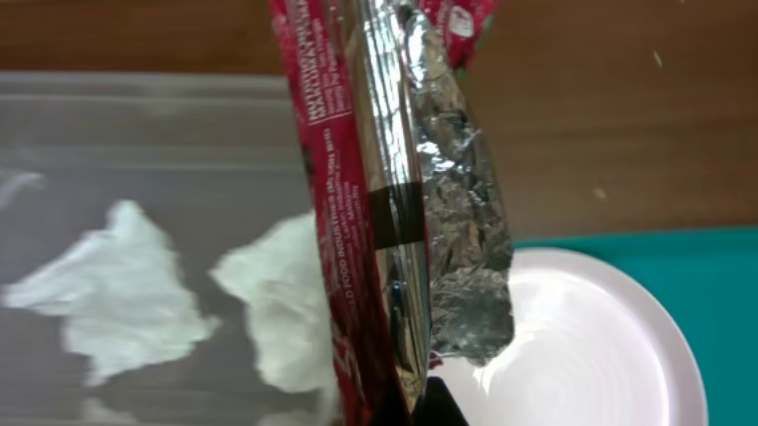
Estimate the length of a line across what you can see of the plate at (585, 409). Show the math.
Real span ~ 15.1 cm
Opposite edges: (445, 364), (695, 364)
Span in the image = 695 - 445 = 250 px
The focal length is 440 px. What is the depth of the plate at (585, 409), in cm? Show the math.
Depth = focal length * real span / span in the image = 440 * 15.1 / 250 = 26.6 cm
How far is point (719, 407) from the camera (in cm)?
27.2
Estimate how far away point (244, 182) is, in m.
0.32
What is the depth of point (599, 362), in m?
0.28
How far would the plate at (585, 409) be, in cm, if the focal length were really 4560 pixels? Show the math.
Depth = focal length * real span / span in the image = 4560 * 15.1 / 250 = 275.4 cm
